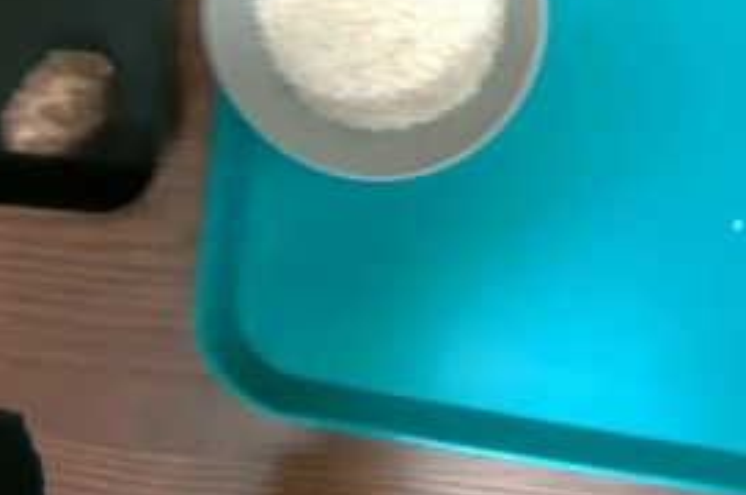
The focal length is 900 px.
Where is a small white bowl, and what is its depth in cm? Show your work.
Location: (345, 152)
Edge pixels: (202, 12), (546, 12)
Apparent size = 546 − 202 = 344 px
Actual size ≈ 12.4 cm
Distance from the camera = focal length × actual size / apparent size = 900 × 12.4 / 344 = 32.4 cm
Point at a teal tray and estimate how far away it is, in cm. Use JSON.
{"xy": [620, 303], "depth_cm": 38.7}
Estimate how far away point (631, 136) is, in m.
0.37
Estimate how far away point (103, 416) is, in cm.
40.5
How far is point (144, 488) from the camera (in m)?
0.41
